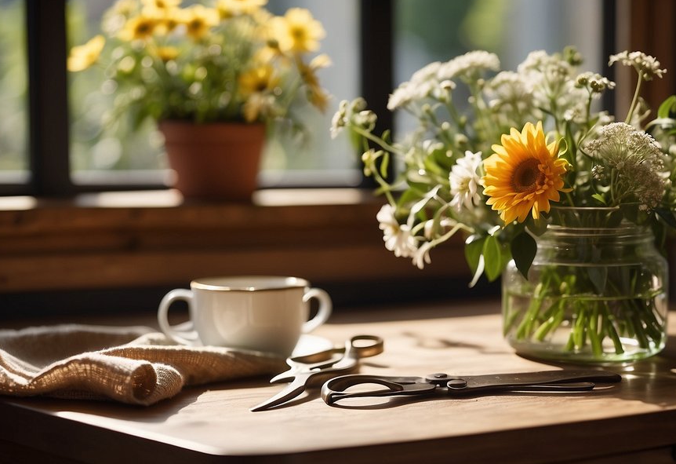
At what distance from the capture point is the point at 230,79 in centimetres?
162

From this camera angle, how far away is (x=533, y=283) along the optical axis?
3.84 ft

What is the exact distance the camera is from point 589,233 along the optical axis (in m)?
1.12

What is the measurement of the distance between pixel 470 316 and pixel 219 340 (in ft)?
1.71

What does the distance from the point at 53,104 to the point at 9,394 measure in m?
0.76

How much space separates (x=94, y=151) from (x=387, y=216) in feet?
14.9

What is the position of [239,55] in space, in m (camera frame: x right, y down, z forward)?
(-0.16, -0.28, 1.64)

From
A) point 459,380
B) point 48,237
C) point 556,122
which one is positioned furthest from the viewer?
point 48,237

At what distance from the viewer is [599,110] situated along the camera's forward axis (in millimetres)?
1954

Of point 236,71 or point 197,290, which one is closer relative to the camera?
point 197,290

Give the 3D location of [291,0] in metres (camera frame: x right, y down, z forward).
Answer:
(-0.40, -1.99, 8.87)

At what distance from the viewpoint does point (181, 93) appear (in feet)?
5.32

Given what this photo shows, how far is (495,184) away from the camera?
3.42 feet

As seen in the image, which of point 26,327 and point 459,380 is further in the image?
point 26,327

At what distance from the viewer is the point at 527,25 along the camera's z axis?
5.60 m

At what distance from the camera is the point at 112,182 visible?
1.74m

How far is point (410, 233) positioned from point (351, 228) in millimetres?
473

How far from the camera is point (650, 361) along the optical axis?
46.2 inches

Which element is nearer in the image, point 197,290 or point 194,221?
point 197,290

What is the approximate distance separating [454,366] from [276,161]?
6.71 meters

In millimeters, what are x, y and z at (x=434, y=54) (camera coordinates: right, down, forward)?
(1044, -1907, 11068)

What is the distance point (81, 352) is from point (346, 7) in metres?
6.11

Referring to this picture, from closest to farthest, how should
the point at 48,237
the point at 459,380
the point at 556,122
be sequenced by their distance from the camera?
the point at 459,380
the point at 556,122
the point at 48,237
